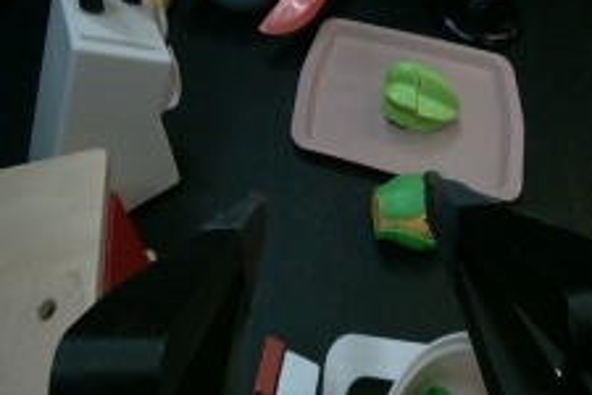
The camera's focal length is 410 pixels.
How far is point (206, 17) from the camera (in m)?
0.516
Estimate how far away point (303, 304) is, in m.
0.348
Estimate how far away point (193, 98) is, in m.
0.451
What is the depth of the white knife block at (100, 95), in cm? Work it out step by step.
Real span ≈ 10.0 cm
Edge pixels: (41, 87), (171, 105)
Span in the image = √((171 − 41)² + (105 − 87)²) = 131 px
Distance = focal length × real span / span in the image = 410 × 10.0 / 131 = 31.3 cm
